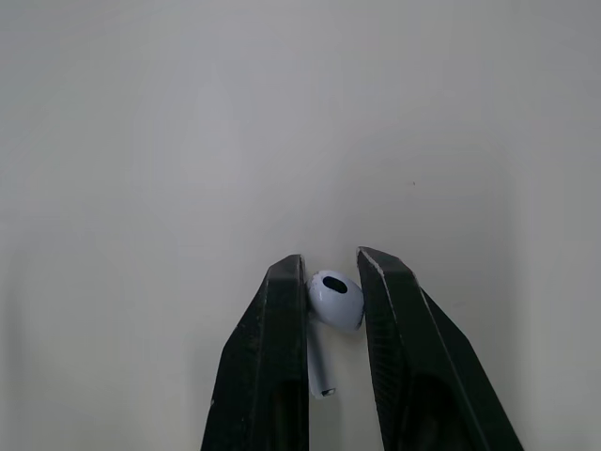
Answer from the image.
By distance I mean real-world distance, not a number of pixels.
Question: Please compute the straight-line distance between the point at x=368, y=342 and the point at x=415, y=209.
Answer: around 45 mm

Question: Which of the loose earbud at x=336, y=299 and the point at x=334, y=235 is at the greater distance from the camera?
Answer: the point at x=334, y=235

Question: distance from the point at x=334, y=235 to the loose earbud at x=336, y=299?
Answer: around 26 mm

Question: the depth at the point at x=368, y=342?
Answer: around 82 mm

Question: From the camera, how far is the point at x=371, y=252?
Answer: around 93 mm

